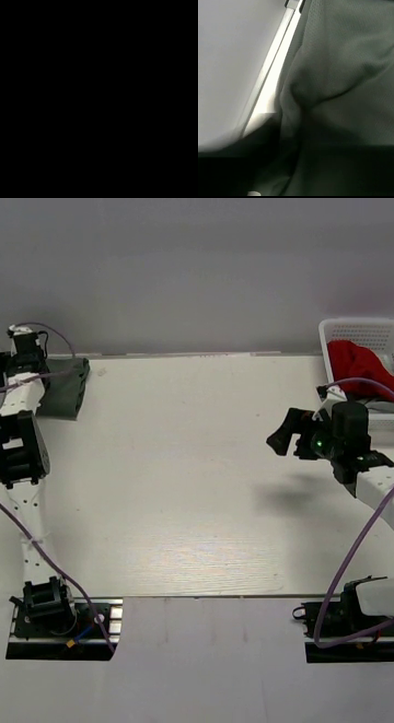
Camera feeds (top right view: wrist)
Question: How big is the gap between the gripper tips and the metal rail at (x=269, y=64)? Use centimeters.
Answer: 7.1

